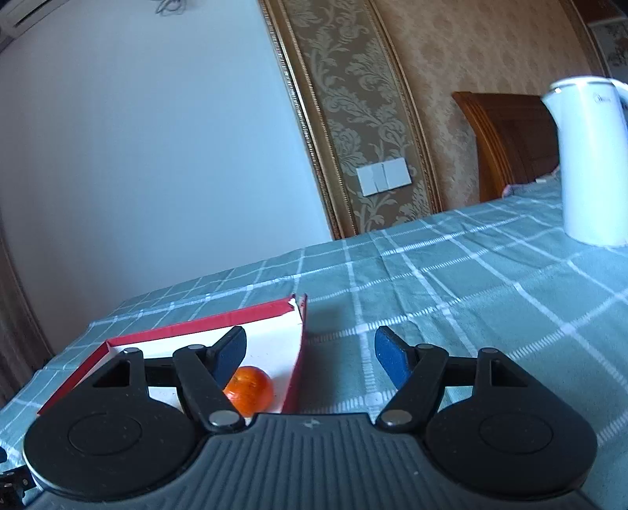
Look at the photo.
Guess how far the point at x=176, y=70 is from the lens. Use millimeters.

712mm

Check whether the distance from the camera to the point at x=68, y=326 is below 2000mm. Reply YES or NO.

YES

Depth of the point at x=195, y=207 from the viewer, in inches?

32.5in

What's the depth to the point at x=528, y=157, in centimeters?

89.1cm

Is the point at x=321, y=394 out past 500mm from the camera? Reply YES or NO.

NO

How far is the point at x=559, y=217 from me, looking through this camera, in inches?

14.7in

